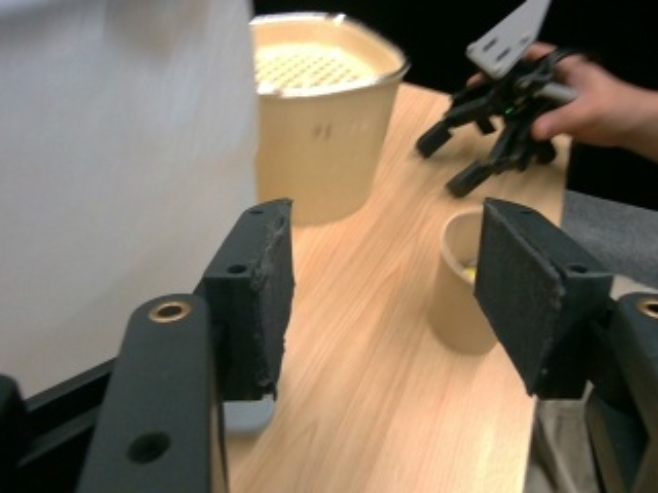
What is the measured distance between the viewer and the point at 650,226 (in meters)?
1.362

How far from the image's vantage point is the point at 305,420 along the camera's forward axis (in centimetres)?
27.1

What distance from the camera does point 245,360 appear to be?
0.271ft

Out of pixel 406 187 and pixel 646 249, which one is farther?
pixel 646 249

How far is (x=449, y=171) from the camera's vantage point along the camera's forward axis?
1.558ft

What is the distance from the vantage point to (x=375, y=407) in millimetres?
278

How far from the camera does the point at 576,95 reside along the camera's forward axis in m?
0.385

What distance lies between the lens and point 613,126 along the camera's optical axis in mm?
390

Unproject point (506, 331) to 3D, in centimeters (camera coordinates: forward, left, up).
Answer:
(9.4, -3.8, -1.8)

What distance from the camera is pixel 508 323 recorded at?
9.3 cm

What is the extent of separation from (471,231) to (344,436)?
15.6 cm

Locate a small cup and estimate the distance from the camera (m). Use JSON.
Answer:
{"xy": [457, 280], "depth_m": 0.262}

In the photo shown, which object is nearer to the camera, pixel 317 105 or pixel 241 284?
pixel 241 284

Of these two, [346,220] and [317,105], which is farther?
[346,220]

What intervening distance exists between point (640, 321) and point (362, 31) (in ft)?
1.273

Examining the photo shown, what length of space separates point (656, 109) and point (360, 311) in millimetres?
327

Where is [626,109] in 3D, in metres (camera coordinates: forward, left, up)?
(0.383, -0.267, 0.123)

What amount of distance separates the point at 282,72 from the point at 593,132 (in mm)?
286
